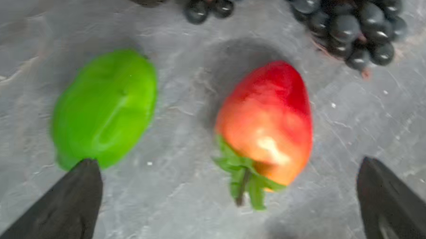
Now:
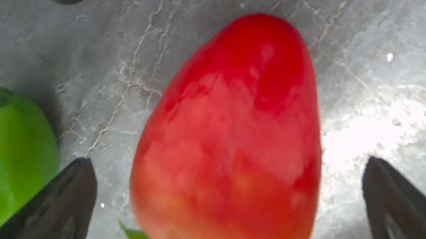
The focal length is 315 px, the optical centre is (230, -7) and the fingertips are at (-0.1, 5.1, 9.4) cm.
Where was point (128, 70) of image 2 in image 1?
[202, 73]
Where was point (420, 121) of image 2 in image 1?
[342, 144]
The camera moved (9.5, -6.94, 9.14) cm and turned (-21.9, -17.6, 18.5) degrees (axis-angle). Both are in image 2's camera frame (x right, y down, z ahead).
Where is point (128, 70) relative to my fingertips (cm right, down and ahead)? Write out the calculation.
Match in image 1: (202, 73)
Lens distortion: small
Without the rotation = (202, 73) rotated by (21.9, 17.6, -18.5) degrees = (307, -59)
Parallax in x = 307 − 128 = 179 px
Pixels from centre = 307 − 230 = 77 px
Depth = (focal length × move right − pixels from centre × move ahead) ÷ parallax = (315 × 9.5 − 77 × 9.14) ÷ 179 = (2992.5 − 703.78) ÷ 179 = 2288.72 ÷ 179 = 12.8 cm
Right of the camera ≈ -4.2 cm
Down from the camera ≈ 2.9 cm
From the fingertips = (right, down, depth) − fingertips = (-4.2, 2.9, 12.8) − (-0.1, 5.1, 9.4) = (-4.1, -2.2, 3.4) cm
Between the fingers? no
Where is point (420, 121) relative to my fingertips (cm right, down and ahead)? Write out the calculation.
Match in image 1: (342, 144)
Lens distortion: small
Without the rotation = (342, 144) rotated by (21.9, 17.6, -18.5) degrees = (481, -33)
Parallax in y = -33 − 121 = -154 px
Pixels from centre = -33 − (-7) = -26 px
Depth = (focal length × move down − pixels from centre × move ahead) ÷ parallax = (315 × (-6.94) − (-26) × 9.14) ÷ (-154) = (-2186.1 − (-237.64)) ÷ (-154) = -1948.46 ÷ (-154) = 12.7 cm
Right of the camera ≈ 7.7 cm
Down from the camera ≈ 4.8 cm
From the fingertips = (right, down, depth) − fingertips = (7.7, 4.8, 12.7) − (-0.1, 5.1, 9.4) = (7.8, -0.3, 3.3) cm
Between the fingers? no
